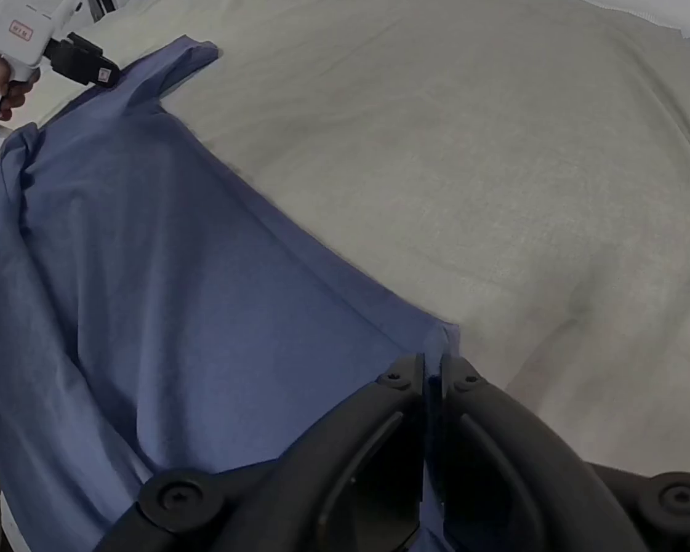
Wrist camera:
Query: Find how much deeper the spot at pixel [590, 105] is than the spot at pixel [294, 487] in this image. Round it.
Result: Estimated 17 centimetres.
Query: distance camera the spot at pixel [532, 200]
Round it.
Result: About 19 centimetres.
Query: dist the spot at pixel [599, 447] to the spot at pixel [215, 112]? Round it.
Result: Around 38 centimetres, point to point.
